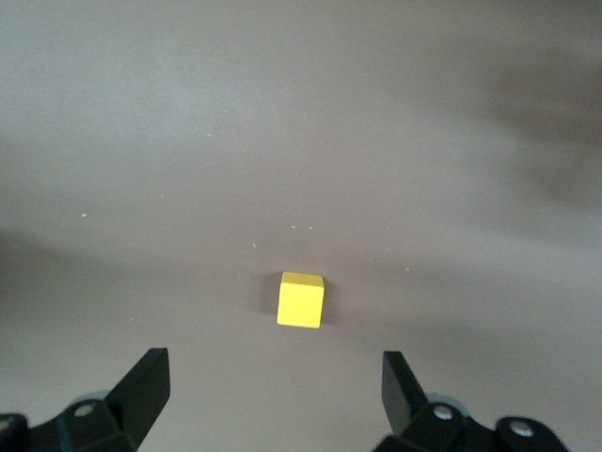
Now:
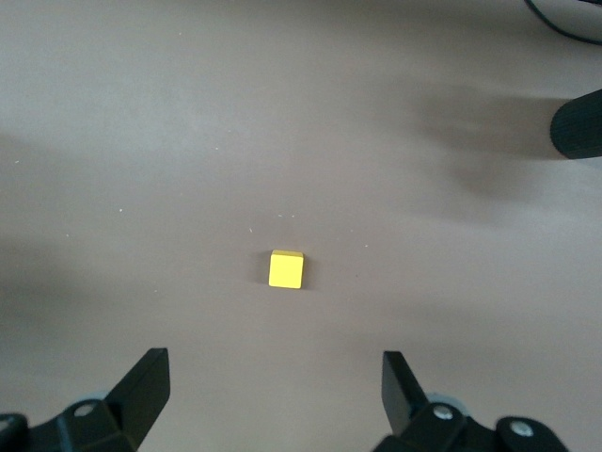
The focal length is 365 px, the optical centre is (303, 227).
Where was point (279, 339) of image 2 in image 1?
[290, 384]
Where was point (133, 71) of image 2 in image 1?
[94, 25]
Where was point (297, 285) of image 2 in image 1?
[315, 324]
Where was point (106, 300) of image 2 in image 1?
[68, 330]
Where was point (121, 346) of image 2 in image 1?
[89, 386]
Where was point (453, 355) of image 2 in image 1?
[515, 410]
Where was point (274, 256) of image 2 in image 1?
[285, 285]
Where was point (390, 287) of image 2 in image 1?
[437, 323]
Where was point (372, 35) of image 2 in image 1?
out of view
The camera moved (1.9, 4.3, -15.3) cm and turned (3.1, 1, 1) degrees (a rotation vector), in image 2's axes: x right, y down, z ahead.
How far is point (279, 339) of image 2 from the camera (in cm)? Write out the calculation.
Match in image 1: (290, 384)
Lens distortion: small
Corrected for the turn = (290, 384) rotated by (-3.1, -1, -1) degrees = (286, 408)
Parallax in y = 408 - 339 = 69 px
Pixels from centre = 408 - 227 = 181 px
Depth = (focal length * move down - pixels from centre * move ahead) / parallax = (365 * 4.3 - 181 * (-15.3)) / 69 = (1569.5 - (-2769.3)) / 69 = 4338.8 / 69 = 62.9 cm
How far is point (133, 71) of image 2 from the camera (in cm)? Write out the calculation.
Match in image 1: (94, 25)
Lens distortion: small
Corrected for the turn = (94, 25) rotated by (-3.1, -1, -1) degrees = (88, 52)
Parallax in x = 88 - 133 = -45 px
Pixels from centre = 88 - 303 = -215 px
Depth = (focal length * move right - pixels from centre * move ahead) / parallax = (365 * 1.9 - (-215) * (-15.3)) / (-45) = (693.5 - 3289.5) / (-45) = -2596 / (-45) = 57.7 cm
